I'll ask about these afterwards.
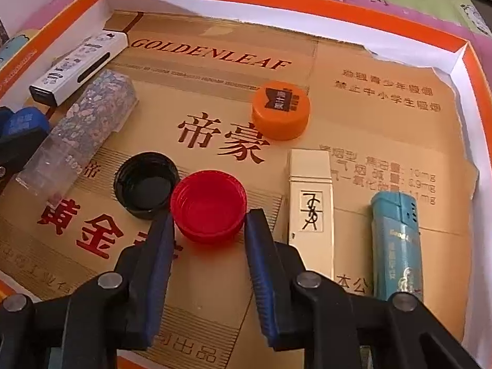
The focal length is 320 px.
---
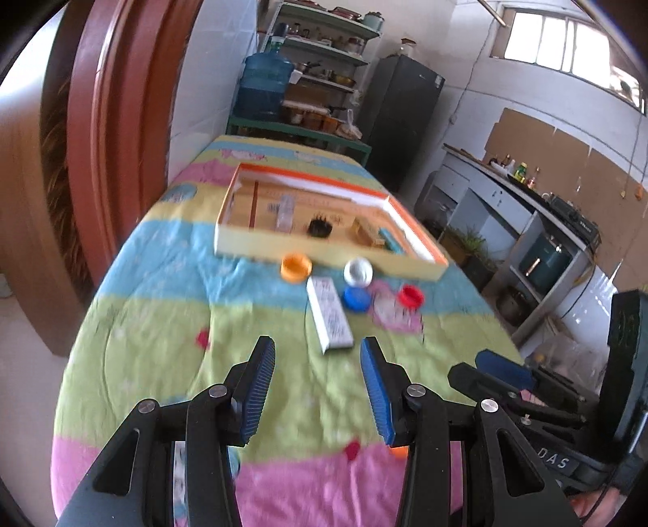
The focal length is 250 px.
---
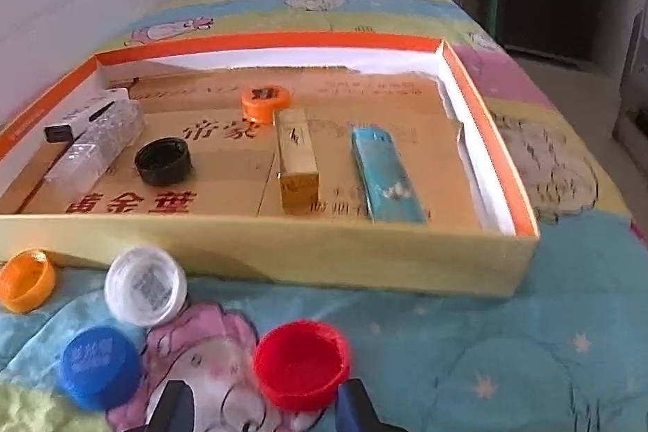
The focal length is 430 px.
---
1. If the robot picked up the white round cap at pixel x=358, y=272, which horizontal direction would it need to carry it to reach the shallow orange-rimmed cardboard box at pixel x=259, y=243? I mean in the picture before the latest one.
Left.
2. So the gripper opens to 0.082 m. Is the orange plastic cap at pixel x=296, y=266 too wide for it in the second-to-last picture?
Nope.
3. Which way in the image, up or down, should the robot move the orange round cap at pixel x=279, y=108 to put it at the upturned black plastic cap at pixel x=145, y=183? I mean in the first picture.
Down.
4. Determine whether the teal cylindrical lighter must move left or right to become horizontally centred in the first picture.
Left.
